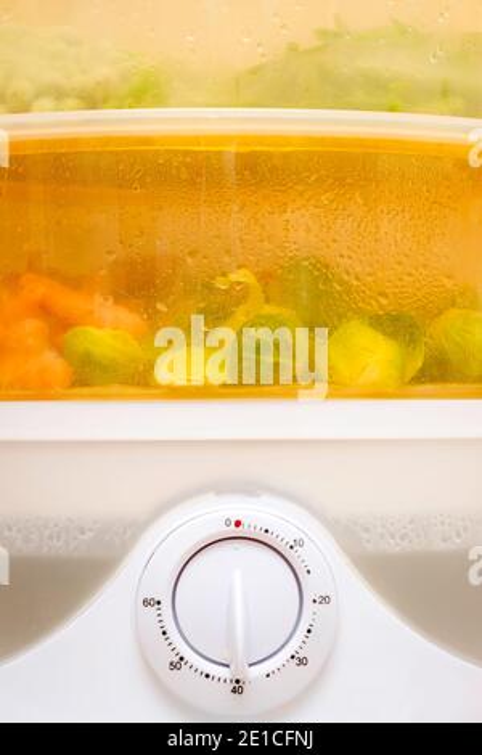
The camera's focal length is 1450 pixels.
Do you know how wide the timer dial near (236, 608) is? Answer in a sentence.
The timer dial near (236, 608) measures 0.065 m across.
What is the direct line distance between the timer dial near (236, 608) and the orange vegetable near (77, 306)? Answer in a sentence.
distance from the timer dial near (236, 608) to the orange vegetable near (77, 306) is roughly 0.117 m
